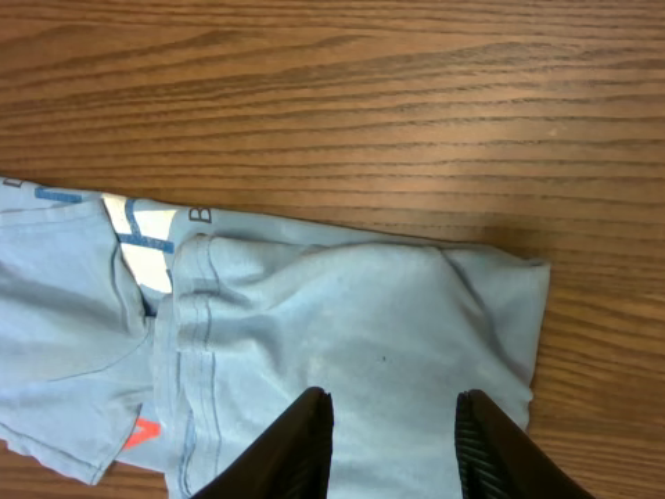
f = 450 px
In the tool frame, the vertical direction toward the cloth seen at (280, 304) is down.
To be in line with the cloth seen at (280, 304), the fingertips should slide 6.6 centimetres to the left.
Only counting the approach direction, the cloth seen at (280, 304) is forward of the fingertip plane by 15.1 centimetres.
